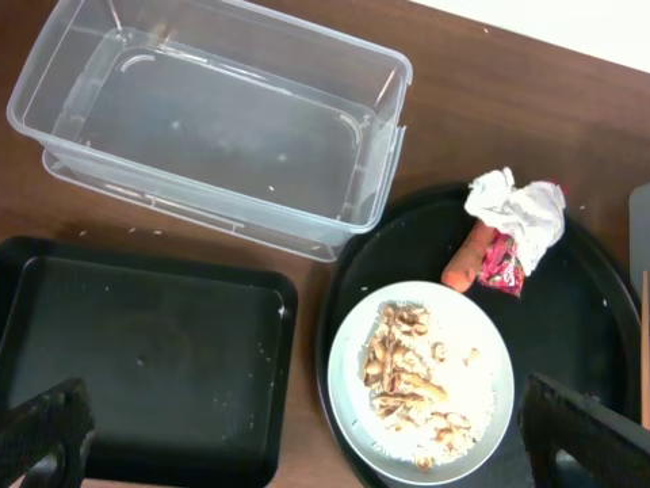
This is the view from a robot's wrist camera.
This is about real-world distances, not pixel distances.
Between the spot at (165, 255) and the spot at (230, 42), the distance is 0.235 m.
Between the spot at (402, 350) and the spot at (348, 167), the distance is 0.205 m.
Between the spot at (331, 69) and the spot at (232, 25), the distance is 0.109 m.
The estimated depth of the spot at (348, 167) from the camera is 0.494 m.
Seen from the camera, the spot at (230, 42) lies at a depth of 0.463 m.
